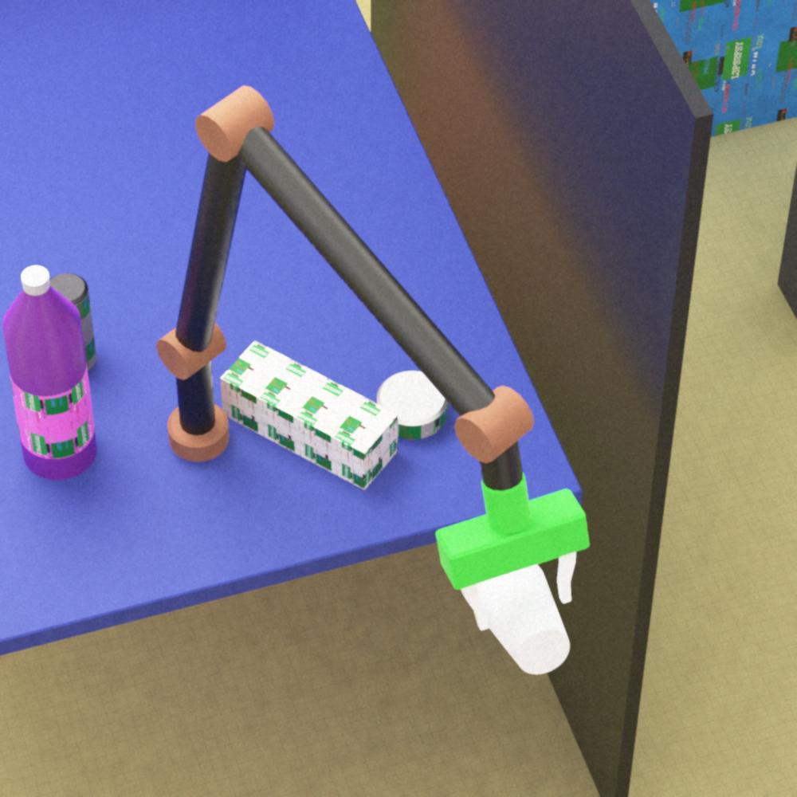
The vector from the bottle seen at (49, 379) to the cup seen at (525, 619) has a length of 0.63 meters.
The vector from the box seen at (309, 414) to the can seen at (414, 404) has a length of 0.14 meters.
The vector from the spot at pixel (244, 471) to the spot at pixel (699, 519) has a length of 1.14 meters.
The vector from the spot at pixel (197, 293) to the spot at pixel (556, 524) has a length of 0.49 meters.
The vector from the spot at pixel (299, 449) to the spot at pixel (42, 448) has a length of 0.30 meters.
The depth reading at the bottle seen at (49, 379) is 3.20 meters.
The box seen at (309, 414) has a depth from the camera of 3.31 meters.
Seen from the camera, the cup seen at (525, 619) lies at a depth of 2.98 meters.
